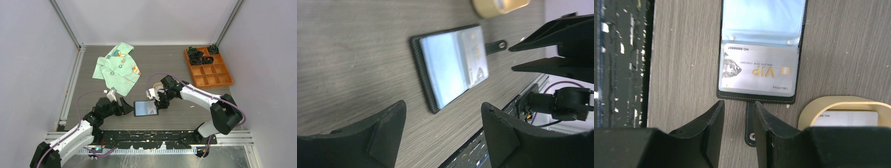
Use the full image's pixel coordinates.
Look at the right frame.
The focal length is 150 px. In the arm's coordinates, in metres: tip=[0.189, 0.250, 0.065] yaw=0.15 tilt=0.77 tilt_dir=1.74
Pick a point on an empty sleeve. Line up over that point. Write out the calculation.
Empty sleeve: pixel (762, 21)
Spot straight below the gripper: (738, 96)
Gap right in the image ≈ 0.029 m
Gap up in the image ≈ 0.091 m
Image right, in the arm's axes = (cos(yaw), sin(yaw)) = (cos(0.15), sin(0.15)) = (0.989, 0.149)
Image up, in the arm's axes = (-sin(yaw), cos(yaw)) = (-0.149, 0.989)
Move = gap right × image right + gap up × image up = 0.029 × (0.989, 0.149) + 0.091 × (-0.149, 0.989) = (0.015, 0.094) m
Goal = tip + move = (0.189, 0.250) + (0.015, 0.094) = (0.204, 0.344) m
Length of the move = √(0.015² + 0.094²) = 0.095 m
Lined up to begin with (within 0.02 m)? 0.095 ≥ 0.02, so no
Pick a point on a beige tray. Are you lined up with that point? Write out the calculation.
Beige tray: pixel (808, 115)
Spot straight below the gripper: (738, 96)
Gap right in the image ≈ 0.080 m
Gap up in the image ≈ -0.018 m
Image right, in the arm's axes = (cos(yaw), sin(yaw)) = (cos(0.15), sin(0.15)) = (0.989, 0.149)
Image up, in the arm's axes = (-sin(yaw), cos(yaw)) = (-0.149, 0.989)
Move = gap right × image right + gap up × image up = 0.080 × (0.989, 0.149) + (-0.018) × (-0.149, 0.989) = (0.082, -0.006) m
Goal = tip + move = (0.189, 0.250) + (0.082, -0.006) = (0.271, 0.244) m
Length of the move = √(0.082² + (-0.006)²) = 0.082 m
Lined up (within 0.02 m)? 0.082 ≥ 0.02, so no
